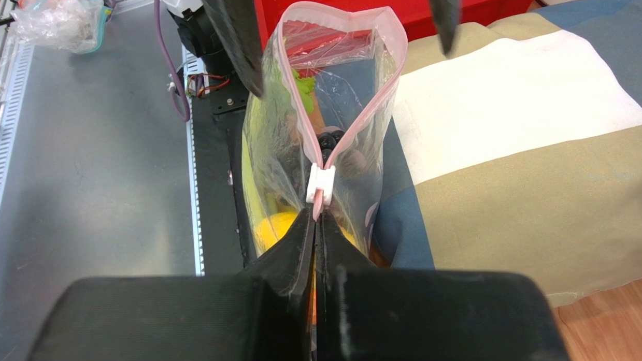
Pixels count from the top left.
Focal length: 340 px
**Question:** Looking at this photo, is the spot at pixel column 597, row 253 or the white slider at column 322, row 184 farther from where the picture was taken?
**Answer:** the spot at pixel column 597, row 253

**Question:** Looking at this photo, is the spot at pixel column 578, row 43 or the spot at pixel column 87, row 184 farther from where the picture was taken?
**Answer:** the spot at pixel column 87, row 184

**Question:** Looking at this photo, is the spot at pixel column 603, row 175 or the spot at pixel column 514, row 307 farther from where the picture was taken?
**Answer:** the spot at pixel column 603, row 175

